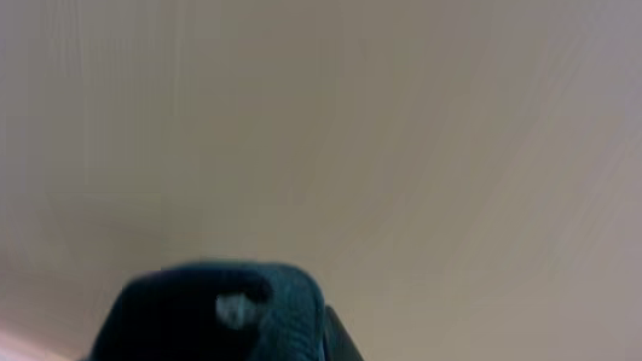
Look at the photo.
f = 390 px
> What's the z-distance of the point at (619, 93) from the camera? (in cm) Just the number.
25.5
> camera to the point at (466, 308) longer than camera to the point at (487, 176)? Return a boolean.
true
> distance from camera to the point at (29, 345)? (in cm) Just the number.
58.6
